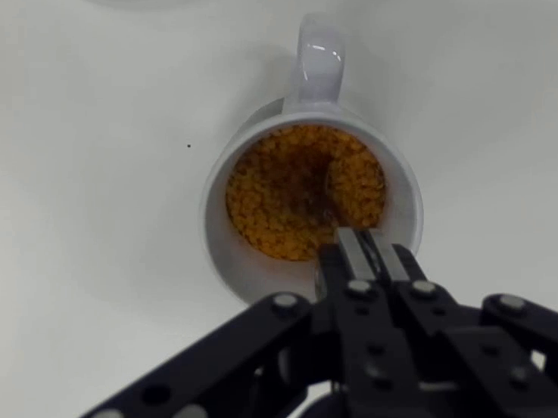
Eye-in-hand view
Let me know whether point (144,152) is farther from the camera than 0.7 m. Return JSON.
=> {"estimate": false}
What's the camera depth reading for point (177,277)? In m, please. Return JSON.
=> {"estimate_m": 0.323}
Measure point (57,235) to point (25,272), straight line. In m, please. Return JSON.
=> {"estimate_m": 0.034}
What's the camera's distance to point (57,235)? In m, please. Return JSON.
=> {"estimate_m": 0.315}
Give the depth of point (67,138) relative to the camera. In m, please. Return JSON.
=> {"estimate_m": 0.296}
